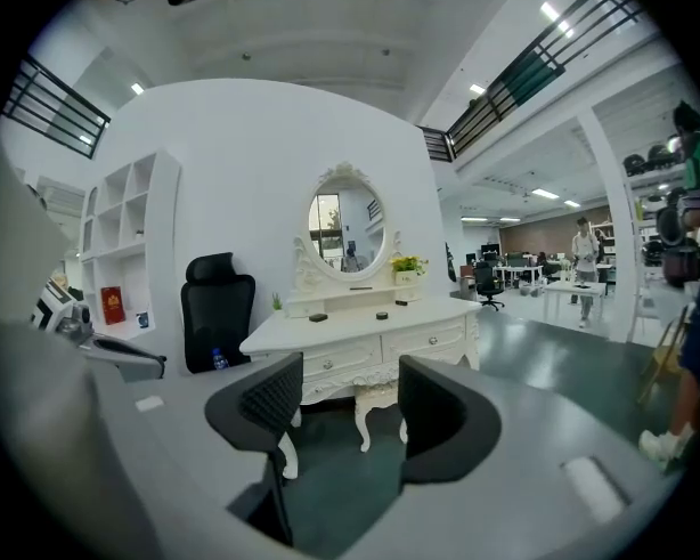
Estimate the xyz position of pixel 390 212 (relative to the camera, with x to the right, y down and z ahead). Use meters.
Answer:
(0.247, -0.410, 0.991)

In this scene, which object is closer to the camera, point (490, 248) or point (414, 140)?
point (414, 140)

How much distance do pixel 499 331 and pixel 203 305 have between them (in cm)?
343.2

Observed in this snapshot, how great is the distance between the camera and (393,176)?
1.000 m

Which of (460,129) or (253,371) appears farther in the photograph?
(460,129)

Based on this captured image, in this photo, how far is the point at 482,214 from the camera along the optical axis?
3.671 meters

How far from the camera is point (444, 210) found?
368.2 centimetres

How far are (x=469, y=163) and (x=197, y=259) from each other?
3.816m

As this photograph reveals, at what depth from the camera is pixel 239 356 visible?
78.8 cm

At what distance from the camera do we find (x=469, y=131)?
2051 millimetres

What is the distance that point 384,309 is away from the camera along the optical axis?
821 millimetres

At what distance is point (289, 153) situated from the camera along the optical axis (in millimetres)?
919

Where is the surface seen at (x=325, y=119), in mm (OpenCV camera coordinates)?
(-177, -1118, 923)

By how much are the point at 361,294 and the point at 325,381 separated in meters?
0.504

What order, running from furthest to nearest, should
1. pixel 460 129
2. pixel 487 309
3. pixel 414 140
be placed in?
pixel 487 309
pixel 460 129
pixel 414 140

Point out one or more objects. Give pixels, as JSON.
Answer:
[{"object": "oval mirror", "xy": [347, 227]}]

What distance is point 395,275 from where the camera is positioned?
99.2 centimetres

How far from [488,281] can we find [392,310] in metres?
4.307
